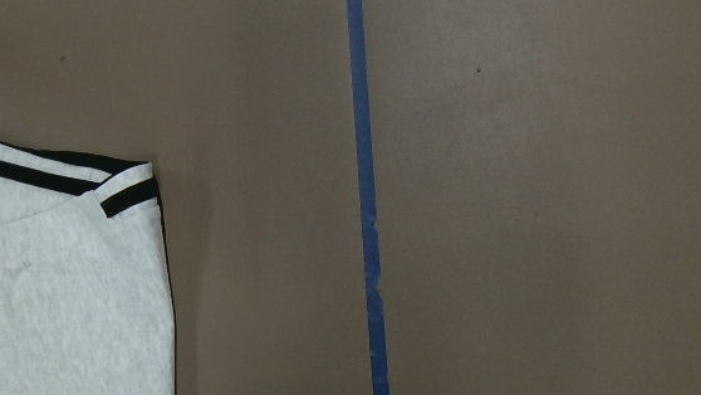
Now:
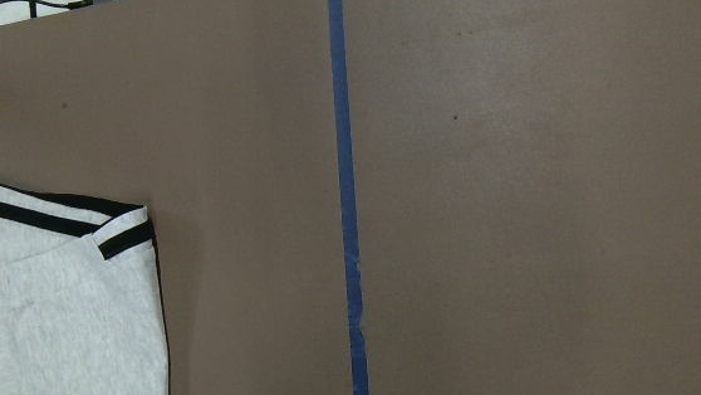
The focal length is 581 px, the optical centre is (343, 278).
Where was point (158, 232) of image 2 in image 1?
[163, 190]
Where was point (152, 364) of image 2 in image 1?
[157, 328]
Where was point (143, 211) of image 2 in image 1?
[148, 167]
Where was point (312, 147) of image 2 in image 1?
[326, 102]
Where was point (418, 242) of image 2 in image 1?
[439, 200]
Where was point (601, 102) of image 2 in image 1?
[632, 55]
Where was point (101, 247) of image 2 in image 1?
[103, 204]
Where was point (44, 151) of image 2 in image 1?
[41, 106]
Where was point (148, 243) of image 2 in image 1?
[153, 201]
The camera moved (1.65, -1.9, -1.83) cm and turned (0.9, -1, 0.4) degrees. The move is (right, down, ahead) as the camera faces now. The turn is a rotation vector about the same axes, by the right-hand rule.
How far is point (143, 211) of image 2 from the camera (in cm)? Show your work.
Same point in image 1: (148, 167)
Lens distortion: small
Without the rotation = (148, 167) rotated by (-0.9, 1, -0.4) degrees = (159, 178)
Disparity in y = 178 - 211 = -33 px
Pixels from centre = 178 - 278 = -100 px
Depth = (focal length * move down - pixels from centre * move ahead) / disparity = (581 * (-1.9) - (-100) * (-1.83)) / (-33) = (-1103.9 - 183) / (-33) = -1286.9 / (-33) = 39.0 cm
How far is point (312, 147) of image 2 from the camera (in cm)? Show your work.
Same point in image 1: (326, 102)
Lens distortion: small
Without the rotation = (326, 102) rotated by (-0.9, 1, -0.4) degrees = (335, 112)
Disparity in y = 112 - 147 = -35 px
Pixels from centre = 112 - 278 = -166 px
Depth = (focal length * move down - pixels from centre * move ahead) / disparity = (581 * (-1.9) - (-166) * (-1.83)) / (-35) = (-1103.9 - 303.78) / (-35) = -1407.68 / (-35) = 40.2 cm
